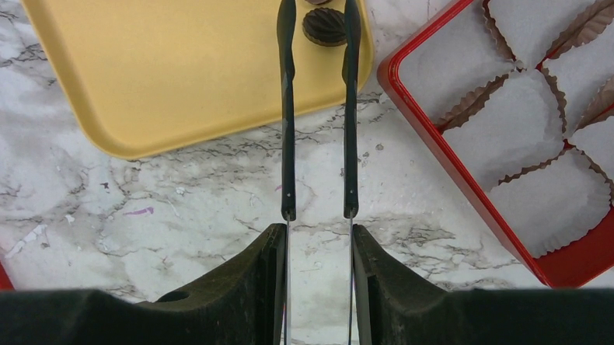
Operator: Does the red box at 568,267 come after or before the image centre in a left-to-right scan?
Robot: After
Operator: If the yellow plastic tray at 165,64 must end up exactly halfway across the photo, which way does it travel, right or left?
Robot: Right
